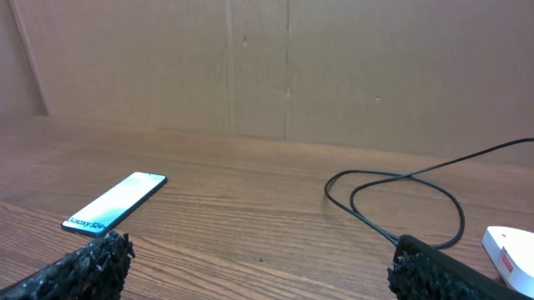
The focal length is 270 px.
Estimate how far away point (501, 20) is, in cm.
45.5
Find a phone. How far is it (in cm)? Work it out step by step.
Position in the image: (98, 217)
Edge pixels: (76, 233), (160, 175)
Apparent size = √((160 − 76)² + (233 − 175)²) = 102 px
Actual size ≈ 15.6 cm
Distance = focal length × actual size / apparent size = 270 × 15.6 / 102 = 41.3 cm
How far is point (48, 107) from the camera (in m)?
0.888
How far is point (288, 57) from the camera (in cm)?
58.9
